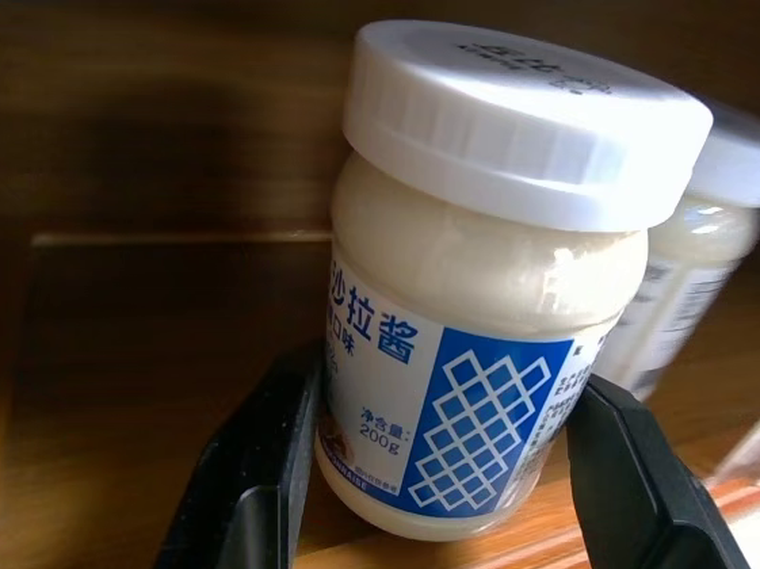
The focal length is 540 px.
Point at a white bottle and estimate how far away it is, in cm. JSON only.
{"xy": [511, 172], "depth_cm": 6.3}
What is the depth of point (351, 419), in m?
0.095
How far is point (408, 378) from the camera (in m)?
0.082
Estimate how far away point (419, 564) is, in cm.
11.2
